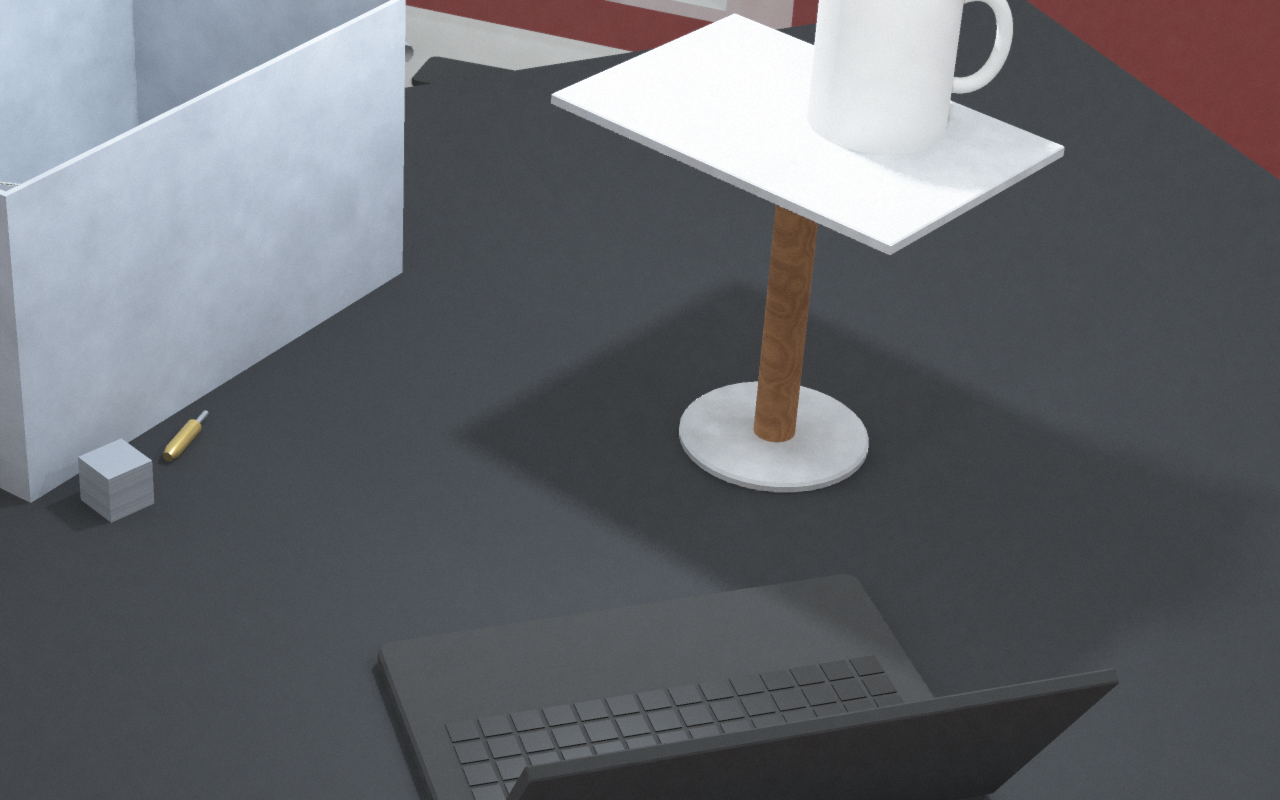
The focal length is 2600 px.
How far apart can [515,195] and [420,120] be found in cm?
14.7

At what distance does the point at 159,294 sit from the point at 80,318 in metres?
0.073

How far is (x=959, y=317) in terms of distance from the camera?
75.39 inches

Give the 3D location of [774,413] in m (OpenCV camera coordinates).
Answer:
(0.090, 0.009, 1.733)

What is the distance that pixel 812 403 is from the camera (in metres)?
1.788

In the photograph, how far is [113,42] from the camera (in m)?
1.953

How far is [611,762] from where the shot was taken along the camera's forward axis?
1217 mm

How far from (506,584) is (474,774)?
194 millimetres

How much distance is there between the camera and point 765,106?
164.3cm

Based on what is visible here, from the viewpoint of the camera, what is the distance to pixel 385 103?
182.8 centimetres

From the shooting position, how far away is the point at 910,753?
132.7 centimetres

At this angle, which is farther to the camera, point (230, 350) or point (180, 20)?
point (180, 20)

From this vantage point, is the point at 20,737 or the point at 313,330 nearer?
the point at 20,737

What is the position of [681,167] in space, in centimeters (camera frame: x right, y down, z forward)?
(3.3, -18.7, 209.0)

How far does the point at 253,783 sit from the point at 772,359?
471 mm

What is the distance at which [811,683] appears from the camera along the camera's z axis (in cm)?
152.2

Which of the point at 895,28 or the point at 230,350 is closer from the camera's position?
the point at 895,28
